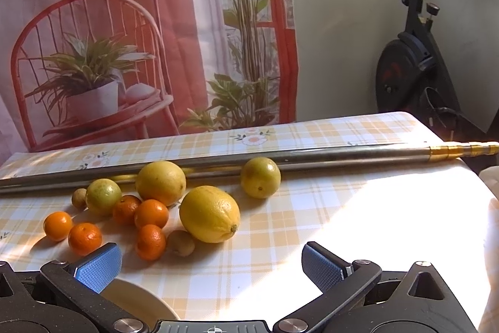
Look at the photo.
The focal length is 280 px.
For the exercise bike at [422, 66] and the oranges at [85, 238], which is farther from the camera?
The exercise bike is the more distant one.
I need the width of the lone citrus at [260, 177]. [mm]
About 46 mm across.
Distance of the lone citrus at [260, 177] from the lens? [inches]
12.0 in.
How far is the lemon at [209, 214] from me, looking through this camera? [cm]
The camera is 25.6 cm from the lemon at [209, 214].
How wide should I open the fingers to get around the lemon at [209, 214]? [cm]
Approximately 6.1 cm.
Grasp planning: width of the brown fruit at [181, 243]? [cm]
Somewhere near 2.8 cm.
